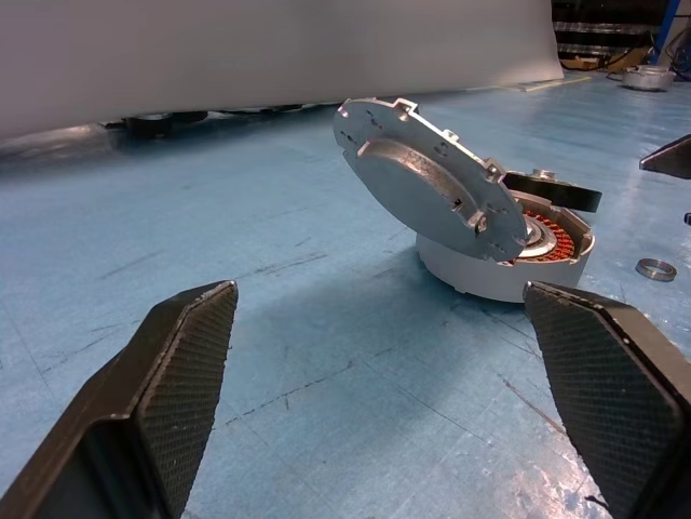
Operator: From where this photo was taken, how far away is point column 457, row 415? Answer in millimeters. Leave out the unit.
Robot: 161
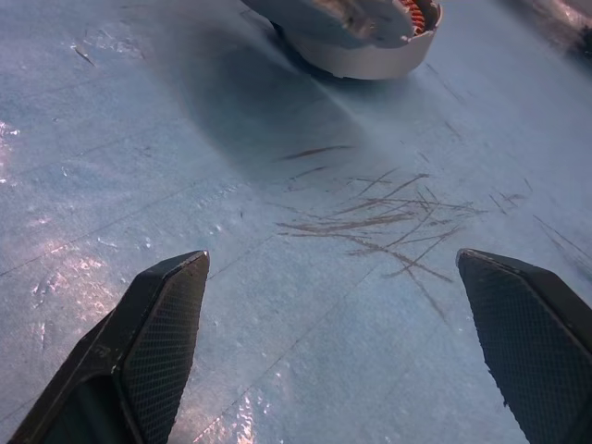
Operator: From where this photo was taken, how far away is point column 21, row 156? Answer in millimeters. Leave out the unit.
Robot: 132
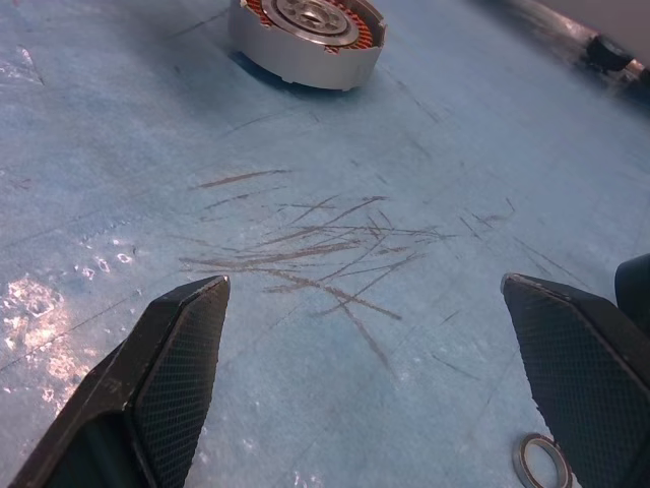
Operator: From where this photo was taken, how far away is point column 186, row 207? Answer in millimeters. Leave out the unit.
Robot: 158
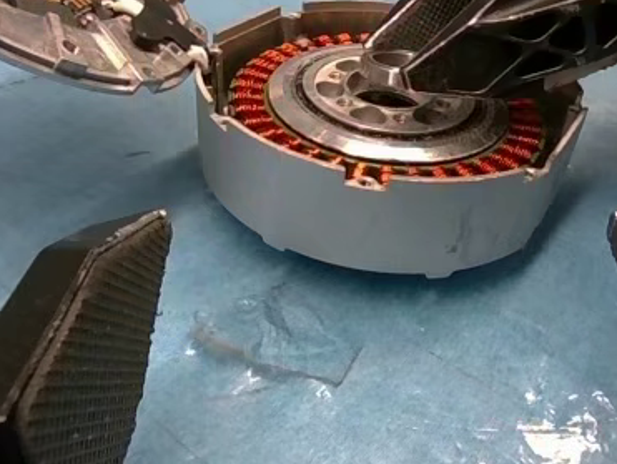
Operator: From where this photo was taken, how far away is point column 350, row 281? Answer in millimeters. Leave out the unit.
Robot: 163
